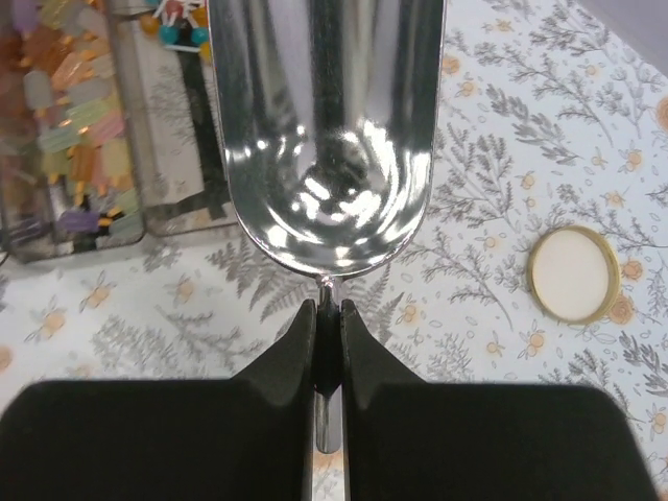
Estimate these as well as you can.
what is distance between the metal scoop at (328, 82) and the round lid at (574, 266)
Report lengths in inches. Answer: 13.1 in
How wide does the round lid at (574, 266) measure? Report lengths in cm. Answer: 8.6 cm
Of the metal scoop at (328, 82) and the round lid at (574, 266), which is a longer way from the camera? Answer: The round lid
